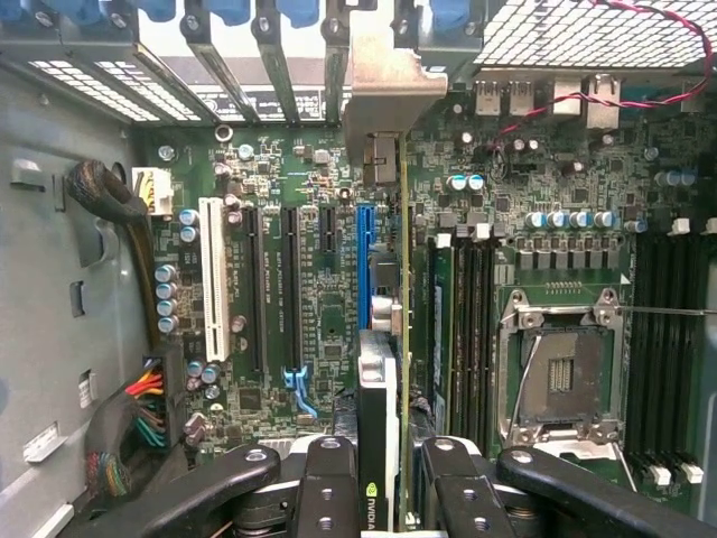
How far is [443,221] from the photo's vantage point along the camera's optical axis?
24.3cm

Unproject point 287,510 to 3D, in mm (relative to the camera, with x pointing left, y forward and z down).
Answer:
(15, 93, 50)

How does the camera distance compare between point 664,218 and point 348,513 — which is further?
point 664,218

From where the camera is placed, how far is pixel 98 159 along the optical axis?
0.649 ft

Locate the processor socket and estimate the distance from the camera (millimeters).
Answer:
(556, 377), 261 millimeters

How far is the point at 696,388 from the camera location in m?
0.27

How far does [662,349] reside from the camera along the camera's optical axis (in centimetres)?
26.3

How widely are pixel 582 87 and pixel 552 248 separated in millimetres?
86

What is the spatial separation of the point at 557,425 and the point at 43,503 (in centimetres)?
25.6

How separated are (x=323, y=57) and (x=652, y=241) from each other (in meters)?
0.21

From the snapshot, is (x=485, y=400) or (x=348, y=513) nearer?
(x=348, y=513)

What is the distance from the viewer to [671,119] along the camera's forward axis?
24.5 centimetres

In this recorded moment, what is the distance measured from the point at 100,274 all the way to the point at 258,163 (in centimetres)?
9.5

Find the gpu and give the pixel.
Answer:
(403, 337)

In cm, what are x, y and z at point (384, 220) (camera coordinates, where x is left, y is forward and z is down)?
(-1.5, 24.6, -3.0)

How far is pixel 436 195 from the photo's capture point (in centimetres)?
24.6

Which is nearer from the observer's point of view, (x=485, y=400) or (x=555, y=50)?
(x=555, y=50)

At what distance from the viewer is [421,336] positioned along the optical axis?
0.831ft

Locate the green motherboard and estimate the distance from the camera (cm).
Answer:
(325, 325), 25.0 cm

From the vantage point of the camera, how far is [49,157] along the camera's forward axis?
0.16 meters
